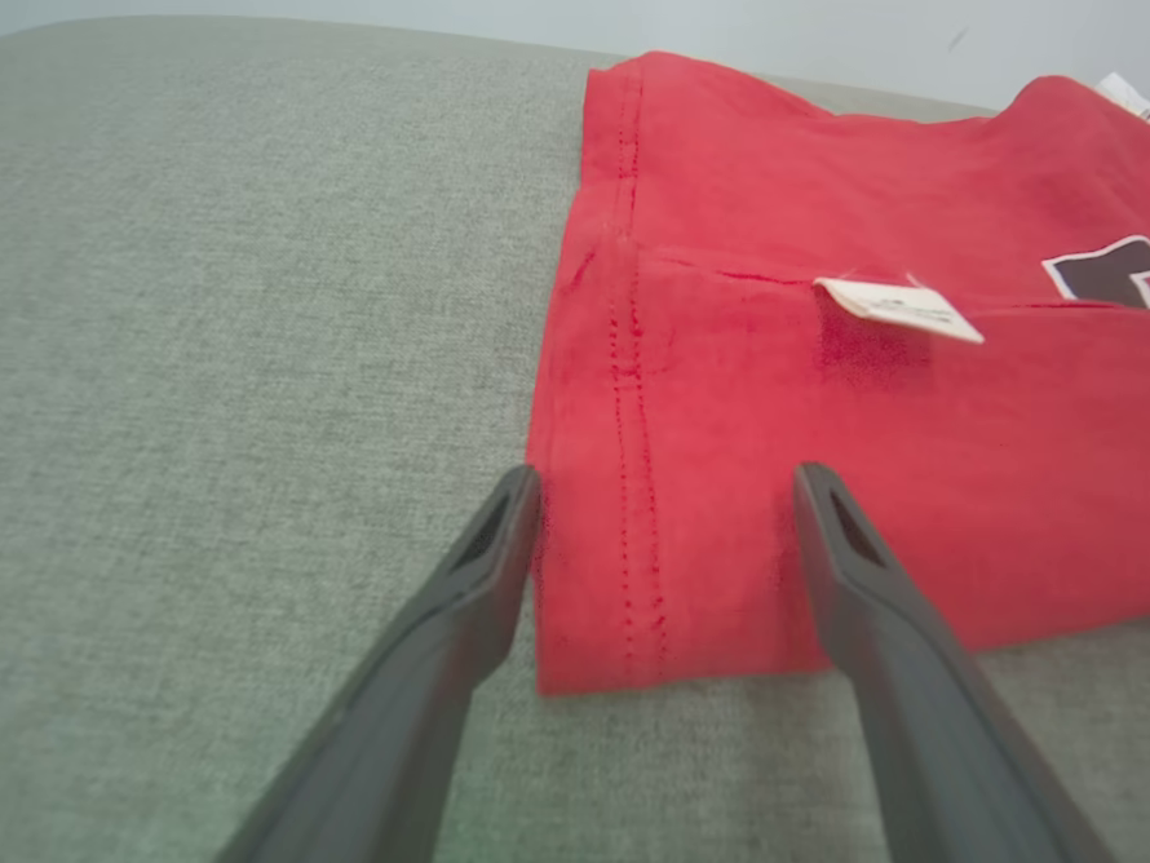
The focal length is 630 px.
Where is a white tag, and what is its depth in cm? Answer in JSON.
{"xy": [914, 308], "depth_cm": 14.2}
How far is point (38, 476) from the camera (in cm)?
11.4
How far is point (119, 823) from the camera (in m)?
0.086
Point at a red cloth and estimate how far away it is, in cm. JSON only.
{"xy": [1132, 463], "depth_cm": 13.5}
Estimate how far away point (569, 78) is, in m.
0.263
